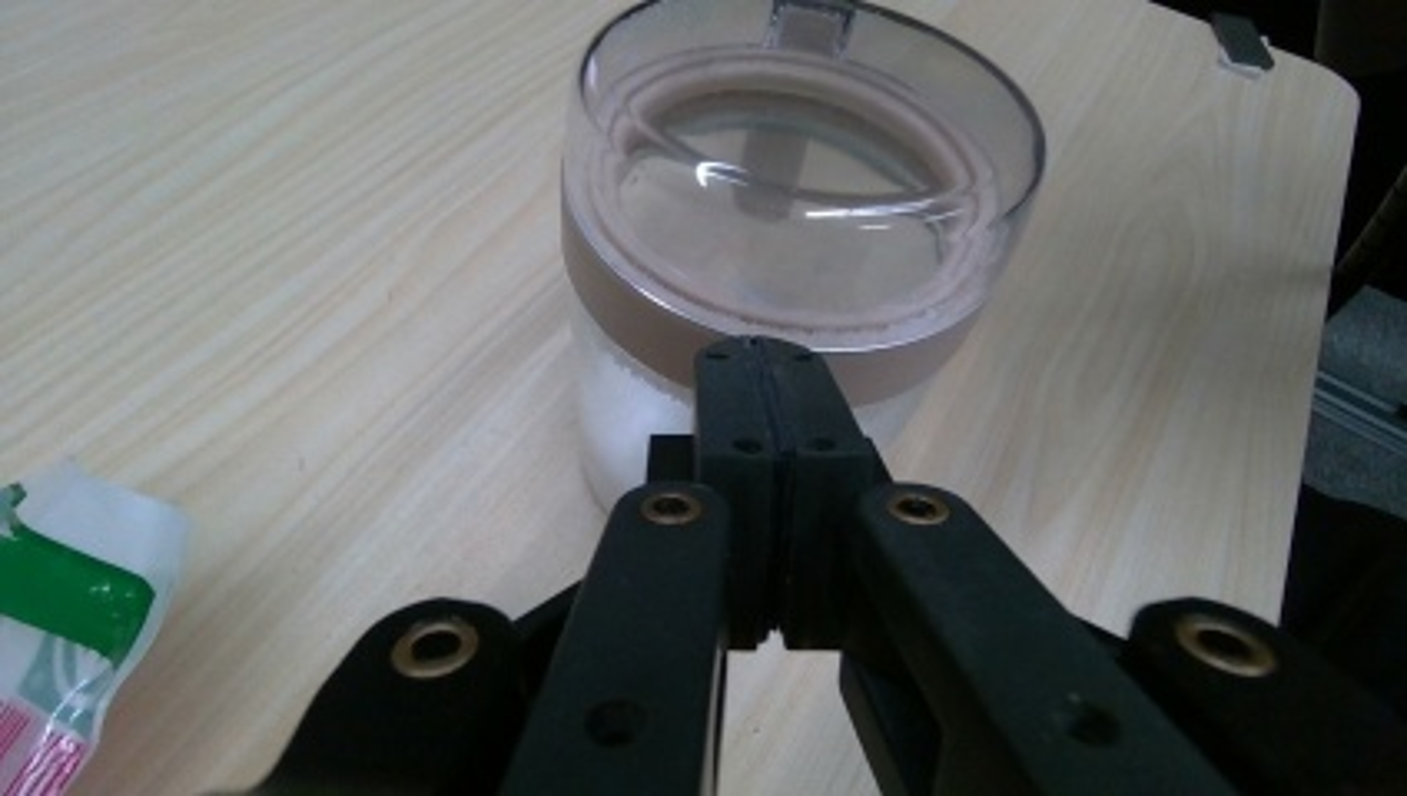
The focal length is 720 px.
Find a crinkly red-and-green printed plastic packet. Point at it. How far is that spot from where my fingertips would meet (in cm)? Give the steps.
Where the fingertips would meet: pixel (764, 446), depth ≈ 11.4 cm
Crinkly red-and-green printed plastic packet: pixel (91, 538), depth ≈ 10.7 cm
Ahead = object depth − fingertip depth = 10.7 − 11.4 = -0.7 cm
Right of the fingertips ≈ -10.1 cm
Down from the fingertips ≈ 1.4 cm
Distance = √(ahead² + right² + down²) = √((-0.7)² + (-10.1)² + 1.4²) = 10.2 cm
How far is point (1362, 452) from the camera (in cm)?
113.8
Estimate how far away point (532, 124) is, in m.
0.27
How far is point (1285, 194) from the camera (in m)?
0.30
